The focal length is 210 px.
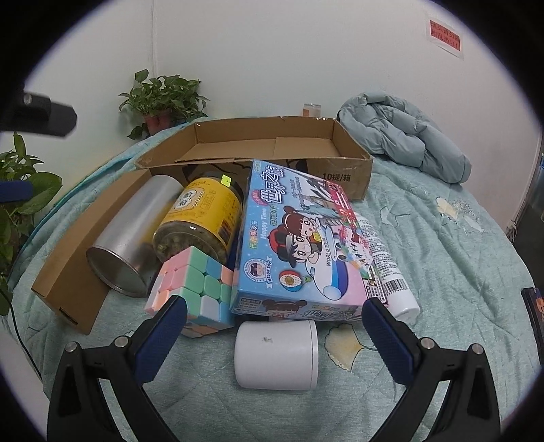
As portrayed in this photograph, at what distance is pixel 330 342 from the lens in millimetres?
163

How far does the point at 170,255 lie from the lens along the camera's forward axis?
20.1 cm

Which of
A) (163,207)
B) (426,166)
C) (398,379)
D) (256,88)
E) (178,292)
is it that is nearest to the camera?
(398,379)

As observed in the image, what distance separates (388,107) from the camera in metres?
0.47

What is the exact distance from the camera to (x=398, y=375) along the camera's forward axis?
0.06 meters

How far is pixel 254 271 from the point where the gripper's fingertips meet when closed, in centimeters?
1.9

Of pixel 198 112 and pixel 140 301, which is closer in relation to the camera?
pixel 140 301

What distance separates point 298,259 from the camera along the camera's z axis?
150mm

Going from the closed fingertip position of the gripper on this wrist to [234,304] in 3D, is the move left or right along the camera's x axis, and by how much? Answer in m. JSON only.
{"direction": "left", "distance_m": 0.027}

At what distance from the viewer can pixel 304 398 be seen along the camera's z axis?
0.415 ft

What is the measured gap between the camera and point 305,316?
14.3cm

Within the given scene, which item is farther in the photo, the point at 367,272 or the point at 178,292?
the point at 367,272

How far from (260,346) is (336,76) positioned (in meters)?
1.11

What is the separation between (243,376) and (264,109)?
44.08 inches

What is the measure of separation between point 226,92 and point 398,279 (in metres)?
1.15

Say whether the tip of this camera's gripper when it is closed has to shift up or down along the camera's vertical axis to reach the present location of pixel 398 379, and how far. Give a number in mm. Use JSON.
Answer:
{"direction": "down", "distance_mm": 20}

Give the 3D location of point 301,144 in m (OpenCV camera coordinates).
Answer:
(0.076, -0.246, 0.534)

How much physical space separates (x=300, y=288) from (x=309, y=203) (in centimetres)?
10.7

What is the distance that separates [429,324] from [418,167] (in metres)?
0.51

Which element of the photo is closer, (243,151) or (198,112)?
(243,151)

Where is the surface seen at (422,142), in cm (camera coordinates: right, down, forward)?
(40.6, -25.1, 42.5)

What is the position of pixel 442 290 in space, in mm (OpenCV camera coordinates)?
(206, 69, 187)

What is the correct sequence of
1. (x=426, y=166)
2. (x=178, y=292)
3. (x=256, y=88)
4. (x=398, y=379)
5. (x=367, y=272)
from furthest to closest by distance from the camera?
(x=256, y=88), (x=426, y=166), (x=367, y=272), (x=178, y=292), (x=398, y=379)

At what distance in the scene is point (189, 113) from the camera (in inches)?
34.23

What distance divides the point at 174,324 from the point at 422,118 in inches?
30.69

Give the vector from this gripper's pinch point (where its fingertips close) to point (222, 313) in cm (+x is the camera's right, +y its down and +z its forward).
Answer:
(-4.2, 2.7, 2.5)

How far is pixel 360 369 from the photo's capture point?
141mm
